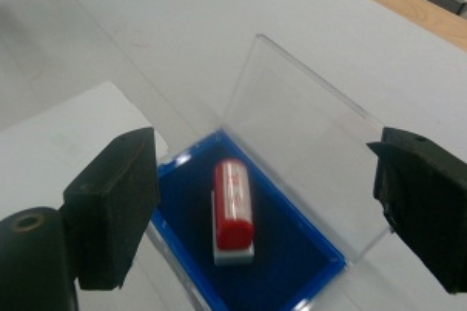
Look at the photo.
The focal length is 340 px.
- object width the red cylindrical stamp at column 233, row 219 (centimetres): 1.9
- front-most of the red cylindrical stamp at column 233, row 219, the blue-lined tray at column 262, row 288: red cylindrical stamp
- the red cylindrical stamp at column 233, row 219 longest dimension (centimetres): 5.0
